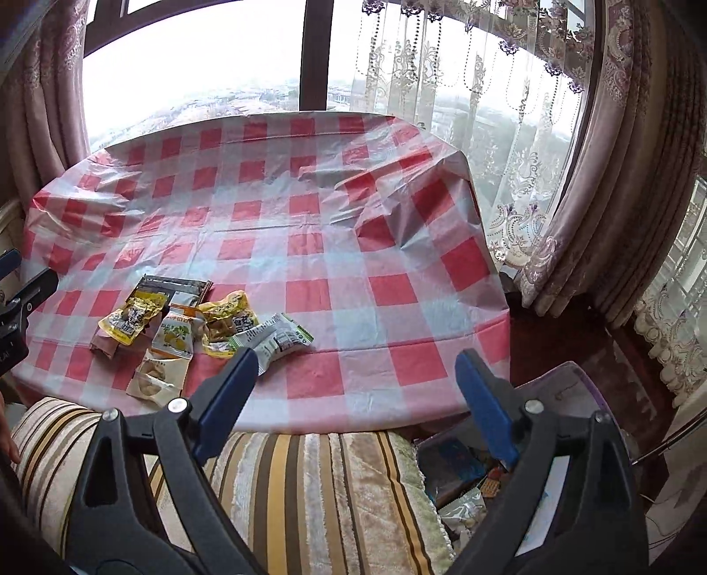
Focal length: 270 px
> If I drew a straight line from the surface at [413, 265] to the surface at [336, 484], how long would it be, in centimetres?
Roughly 30.8 cm.
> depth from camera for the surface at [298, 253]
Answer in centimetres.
Roughly 40.3 cm.
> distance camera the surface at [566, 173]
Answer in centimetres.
Roughly 83.4 cm.
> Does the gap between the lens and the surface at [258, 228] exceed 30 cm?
Yes.
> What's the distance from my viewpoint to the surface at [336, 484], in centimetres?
Roughly 14.5 cm.
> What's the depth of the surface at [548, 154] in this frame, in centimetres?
Roughly 77.5 cm.
